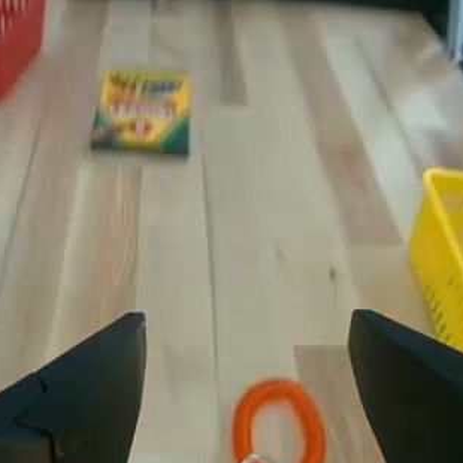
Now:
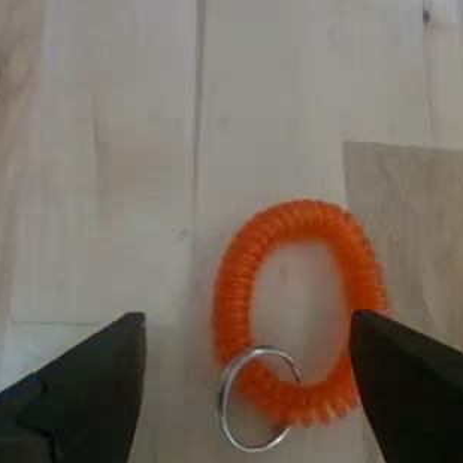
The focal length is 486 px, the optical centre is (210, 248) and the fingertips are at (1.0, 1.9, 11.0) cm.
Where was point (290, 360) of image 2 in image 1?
[274, 461]
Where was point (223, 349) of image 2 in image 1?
[238, 460]
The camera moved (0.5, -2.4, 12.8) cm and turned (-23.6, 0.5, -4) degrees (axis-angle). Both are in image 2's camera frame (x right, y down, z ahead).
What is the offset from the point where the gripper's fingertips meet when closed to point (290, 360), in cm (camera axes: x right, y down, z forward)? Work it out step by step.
In image 1: (274, 461)
Lens distortion: small
Without the rotation = (274, 461) rotated by (23.6, -0.5, 4) degrees = (257, 252)
Parallax in y = 252 - 360 = -108 px
Pixels from centre = 252 - 248 = 4 px
Depth = (focal length × move down - pixels from centre × move ahead) / parallax = (486 × (-2.4) - 4 × 12.8) / (-108) = (-1166.4 - 51.2) / (-108) = -1217.6 / (-108) = 11.3 cm
Right of the camera = (x - centre x) × depth / focal length = (290 - 210) × 11.3 / 486 = 1.9 cm
Down from the camera = (y - centre y) × depth / focal length = (360 - 248) × 11.3 / 486 = 2.6 cm
Offset = (right, down, depth) - fingertips = (1.9, 2.6, 11.3) - (1.0, 1.9, 11.0) = (0.9, 0.7, 0.3) cm
Between the fingers? yes
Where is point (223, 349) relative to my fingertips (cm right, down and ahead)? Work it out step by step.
In image 1: (238, 460)
Lens distortion: small
Without the rotation = (238, 460) rotated by (23.6, -0.5, 4) degrees = (225, 249)
Parallax in y = 249 - 349 = -100 px
Pixels from centre = 249 - 248 = 1 px
Depth = (focal length × move down - pixels from centre × move ahead) / parallax = (486 × (-2.4) - 1 × 12.8) / (-100) = (-1166.4 - 12.8) / (-100) = -1179.2 / (-100) = 11.8 cm
Right of the camera = (x - centre x) × depth / focal length = (223 - 210) × 11.8 / 486 = 0.3 cm
Down from the camera = (y - centre y) × depth / focal length = (349 - 248) × 11.8 / 486 = 2.5 cm
Offset = (right, down, depth) - fingertips = (0.3, 2.5, 11.8) - (1.0, 1.9, 11.0) = (-0.7, 0.6, 0.8) cm
Between the fingers? maybe
